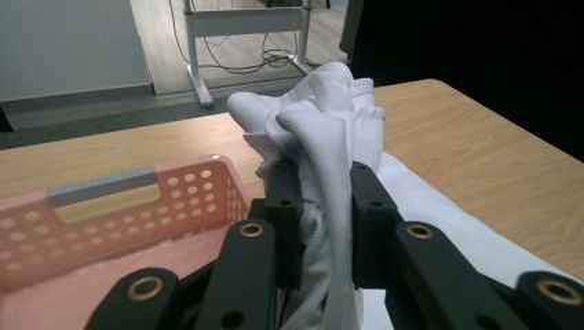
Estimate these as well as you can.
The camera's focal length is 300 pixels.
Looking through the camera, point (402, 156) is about 0.442 m away.
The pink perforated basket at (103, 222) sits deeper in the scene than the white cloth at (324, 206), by 0.175 m.
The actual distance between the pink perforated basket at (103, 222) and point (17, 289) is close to 0.088 m.
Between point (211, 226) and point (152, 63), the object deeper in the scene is point (152, 63).
